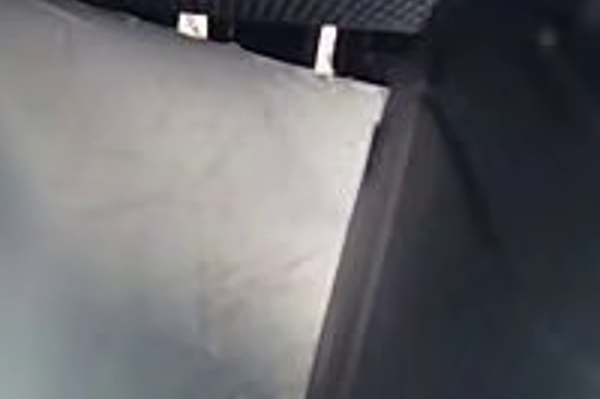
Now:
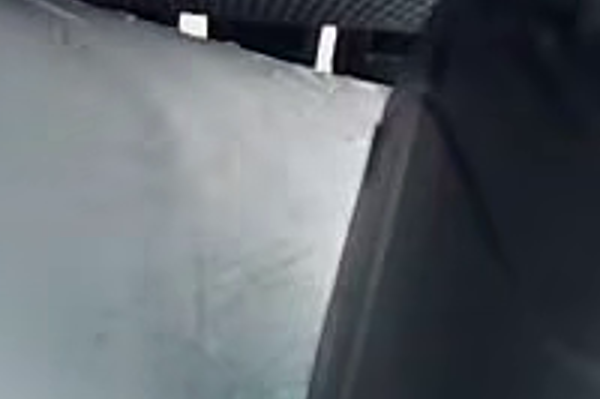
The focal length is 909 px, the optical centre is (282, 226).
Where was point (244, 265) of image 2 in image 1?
moved
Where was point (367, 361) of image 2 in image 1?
on the gripper
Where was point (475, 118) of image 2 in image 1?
on the gripper
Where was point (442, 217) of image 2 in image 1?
on the gripper
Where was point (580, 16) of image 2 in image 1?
on the gripper
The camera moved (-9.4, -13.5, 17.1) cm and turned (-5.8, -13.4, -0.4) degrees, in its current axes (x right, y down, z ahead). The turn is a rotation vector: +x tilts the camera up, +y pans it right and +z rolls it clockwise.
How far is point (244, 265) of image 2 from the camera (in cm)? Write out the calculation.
In image 1: it moved, so can't triangulate
Depth ≈ 10.1 cm
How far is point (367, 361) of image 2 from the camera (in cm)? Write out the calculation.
In image 1: it moves with the camera, so can't triangulate
Depth ≈ 7.2 cm
